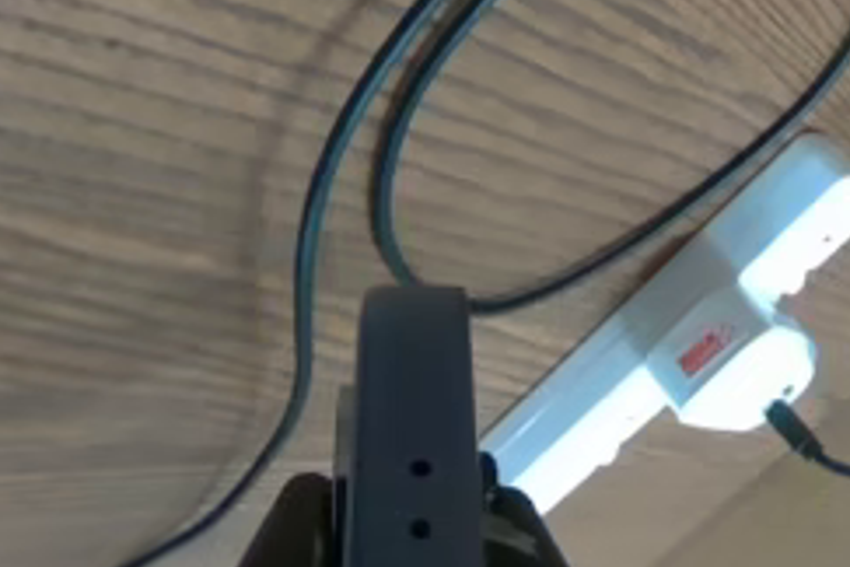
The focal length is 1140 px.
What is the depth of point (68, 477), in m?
0.32
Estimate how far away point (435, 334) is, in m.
0.09
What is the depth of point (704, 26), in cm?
33.1
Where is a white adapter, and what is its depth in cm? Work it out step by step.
Location: (697, 348)
Opposite edges: (644, 286), (763, 410)
Size in the image = √((763 − 644)² + (410 − 286)²) = 172 px
Physical size ≈ 6.2 cm
Depth = focal length × physical size ÷ size in the image = 1140 × 6.2 ÷ 172 = 41.1 cm
